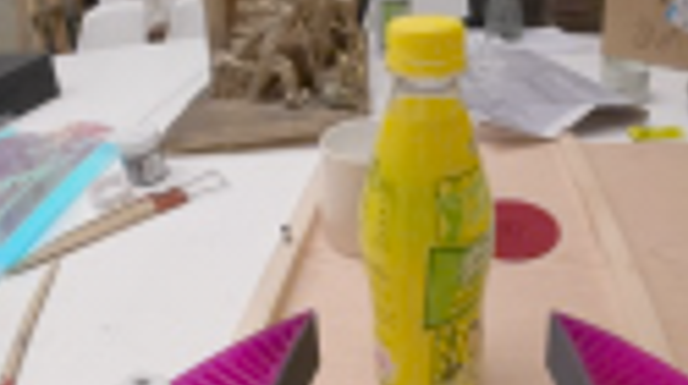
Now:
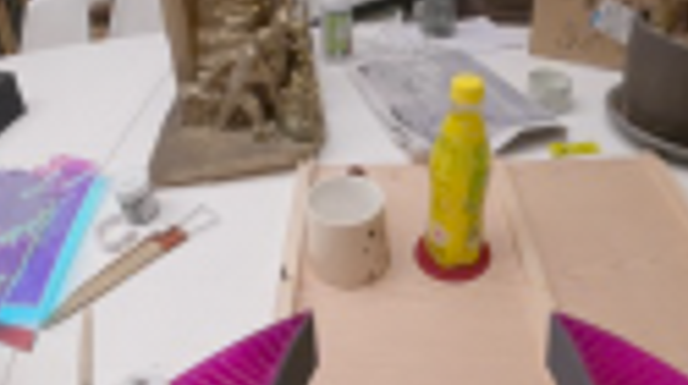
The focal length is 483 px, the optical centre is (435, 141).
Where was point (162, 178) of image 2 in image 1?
[177, 145]
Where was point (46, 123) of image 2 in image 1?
[75, 102]
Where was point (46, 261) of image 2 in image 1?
[27, 208]
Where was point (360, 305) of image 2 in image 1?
hidden
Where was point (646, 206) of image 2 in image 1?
out of view
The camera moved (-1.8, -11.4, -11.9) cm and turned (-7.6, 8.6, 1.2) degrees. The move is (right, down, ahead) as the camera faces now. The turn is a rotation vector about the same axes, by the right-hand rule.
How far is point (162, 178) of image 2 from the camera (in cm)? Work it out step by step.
Match in image 1: (177, 145)
Lens distortion: too large to triangulate
Estimated depth ≈ 61.4 cm
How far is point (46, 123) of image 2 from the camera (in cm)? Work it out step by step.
Match in image 1: (75, 102)
Lens distortion: too large to triangulate
Estimated depth ≈ 75.5 cm
